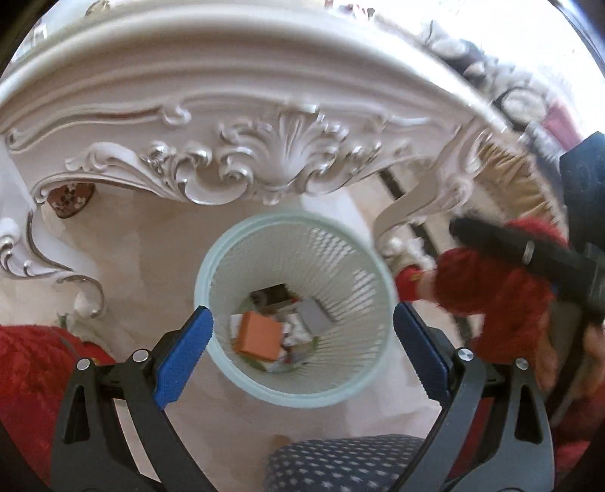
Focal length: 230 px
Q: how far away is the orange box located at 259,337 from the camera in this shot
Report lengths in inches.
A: about 13.3 in
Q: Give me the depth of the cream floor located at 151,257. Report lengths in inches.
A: about 17.5 in
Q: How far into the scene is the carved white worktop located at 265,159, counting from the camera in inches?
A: about 8.0 in
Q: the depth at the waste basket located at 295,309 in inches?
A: about 16.6 in
